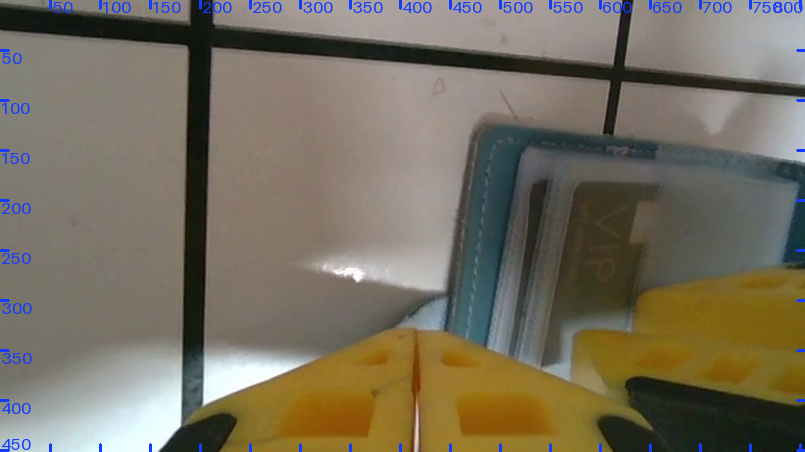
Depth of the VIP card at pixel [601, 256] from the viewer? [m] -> 0.134m
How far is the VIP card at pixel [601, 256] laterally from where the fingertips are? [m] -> 0.045m right
